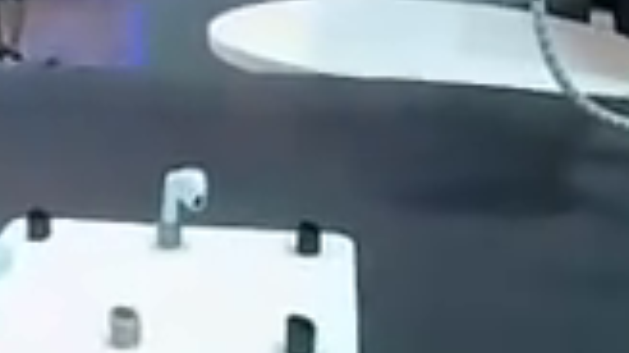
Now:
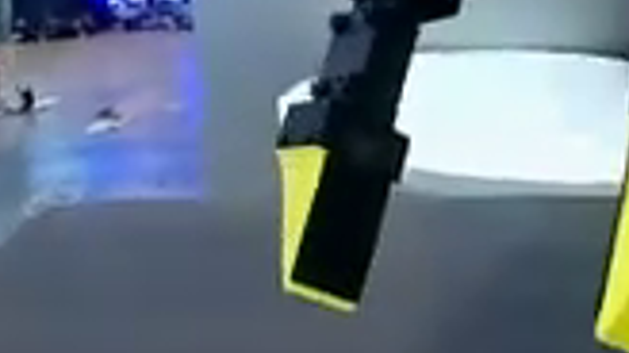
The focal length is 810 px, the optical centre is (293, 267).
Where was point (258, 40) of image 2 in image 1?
out of view
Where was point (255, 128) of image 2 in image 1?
[189, 52]
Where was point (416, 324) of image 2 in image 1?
[288, 145]
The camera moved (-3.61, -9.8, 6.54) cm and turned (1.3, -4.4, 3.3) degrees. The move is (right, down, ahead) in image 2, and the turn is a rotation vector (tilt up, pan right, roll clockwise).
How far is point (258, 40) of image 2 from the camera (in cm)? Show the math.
In image 1: out of view, so can't triangulate
Depth ≈ 136.5 cm
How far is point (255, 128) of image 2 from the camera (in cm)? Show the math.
In image 1: (189, 52)
Lens distortion: too large to triangulate
Depth ≈ 141.1 cm
